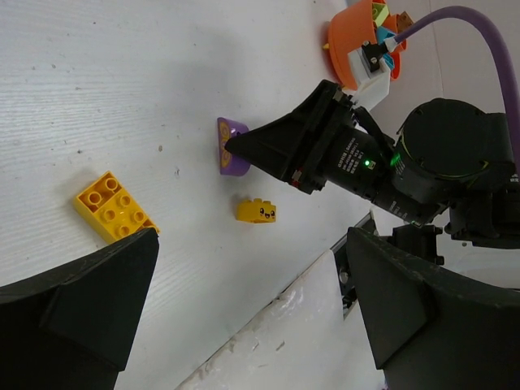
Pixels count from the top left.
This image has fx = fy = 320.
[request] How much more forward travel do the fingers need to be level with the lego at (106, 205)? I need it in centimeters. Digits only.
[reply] 6.0
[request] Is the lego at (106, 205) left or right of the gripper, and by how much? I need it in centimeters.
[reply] left 10.7
